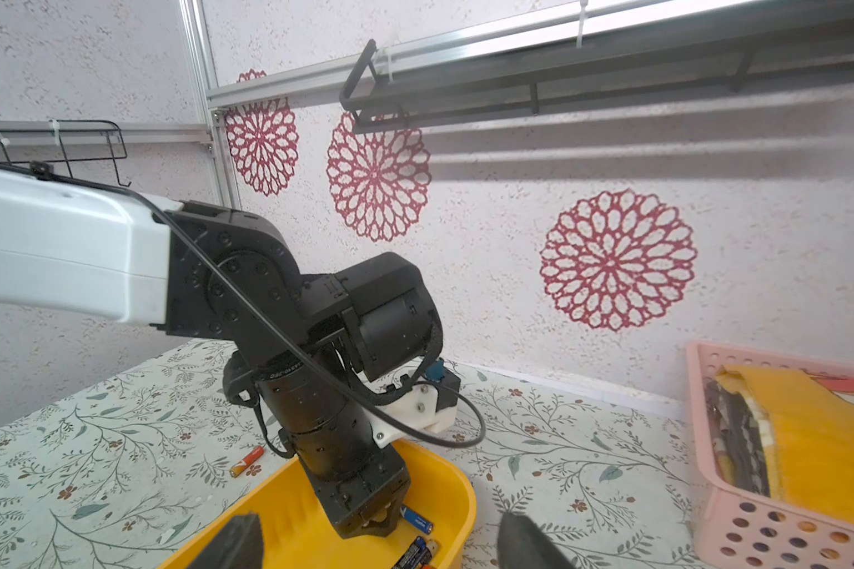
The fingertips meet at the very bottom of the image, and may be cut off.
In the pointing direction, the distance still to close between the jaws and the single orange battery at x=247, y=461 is 0.26 metres.
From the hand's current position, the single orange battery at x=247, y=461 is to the left.
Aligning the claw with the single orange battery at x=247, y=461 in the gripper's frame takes 0.16 metres left and 0.24 metres down.
